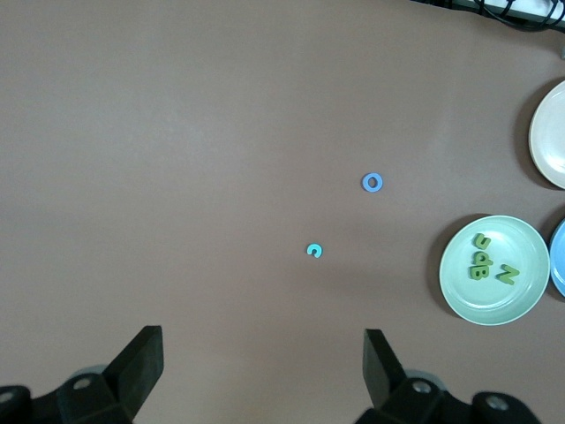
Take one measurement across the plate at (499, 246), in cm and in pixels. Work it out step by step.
Actual size ≈ 19.7 cm
Edge pixels: (494, 215), (494, 324)
Size in pixels = 324 − 215 = 109 px
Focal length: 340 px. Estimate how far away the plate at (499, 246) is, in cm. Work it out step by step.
Depth = focal length × actual size / size in pixels = 340 × 19.7 / 109 = 61.4 cm
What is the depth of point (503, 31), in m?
0.57
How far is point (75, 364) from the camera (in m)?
0.61
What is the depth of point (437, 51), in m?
0.57
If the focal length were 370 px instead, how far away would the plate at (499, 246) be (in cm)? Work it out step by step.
Depth = focal length × actual size / size in pixels = 370 × 19.7 / 109 = 66.9 cm
